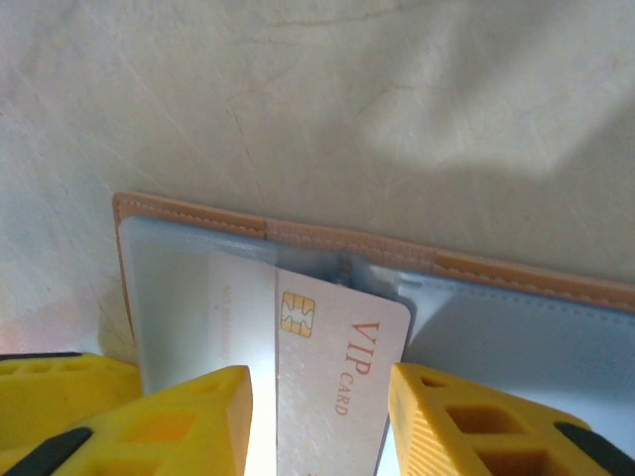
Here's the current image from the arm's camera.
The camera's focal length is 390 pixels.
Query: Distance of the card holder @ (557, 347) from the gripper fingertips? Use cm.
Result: 5 cm
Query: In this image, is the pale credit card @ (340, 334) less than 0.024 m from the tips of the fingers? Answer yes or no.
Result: yes
